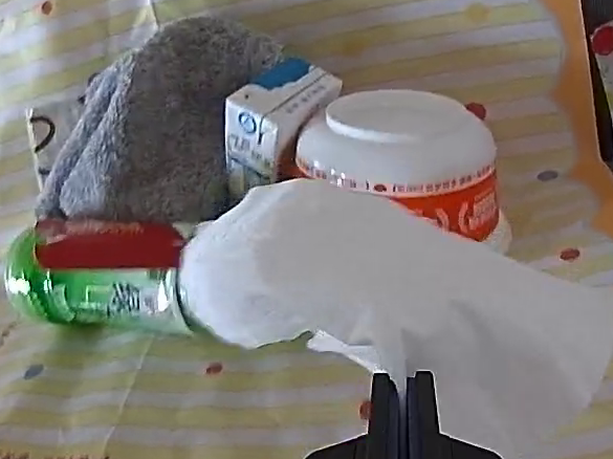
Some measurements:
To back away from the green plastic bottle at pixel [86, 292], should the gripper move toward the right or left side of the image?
Right
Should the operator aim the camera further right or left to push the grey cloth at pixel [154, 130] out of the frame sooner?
Right
